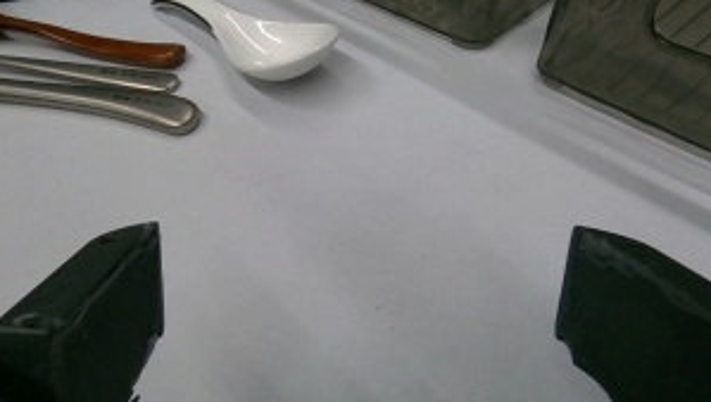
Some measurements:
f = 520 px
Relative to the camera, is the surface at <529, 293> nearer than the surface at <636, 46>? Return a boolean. True
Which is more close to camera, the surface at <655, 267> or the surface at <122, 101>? The surface at <655, 267>
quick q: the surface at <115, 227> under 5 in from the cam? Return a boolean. False
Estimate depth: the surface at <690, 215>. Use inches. 6.6 in
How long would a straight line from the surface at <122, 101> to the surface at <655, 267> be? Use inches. 7.9 in
